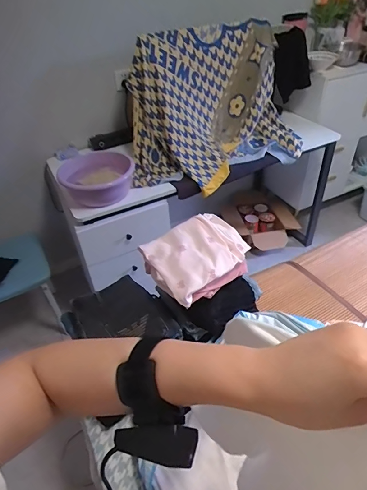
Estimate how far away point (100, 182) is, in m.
1.391
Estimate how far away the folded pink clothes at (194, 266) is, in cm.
101.1
